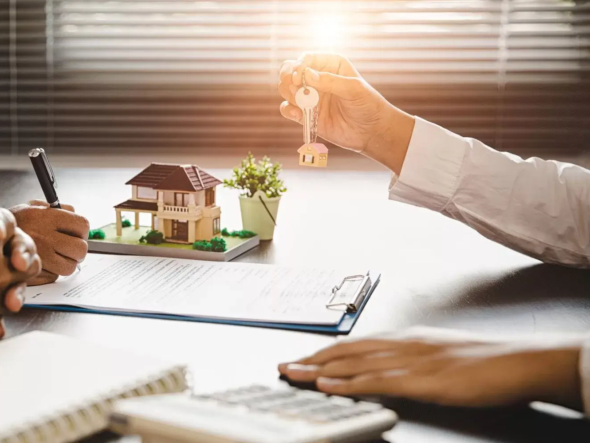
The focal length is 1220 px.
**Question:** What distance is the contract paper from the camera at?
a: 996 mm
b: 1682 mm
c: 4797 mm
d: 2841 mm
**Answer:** a

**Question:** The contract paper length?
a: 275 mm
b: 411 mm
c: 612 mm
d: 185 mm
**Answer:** a

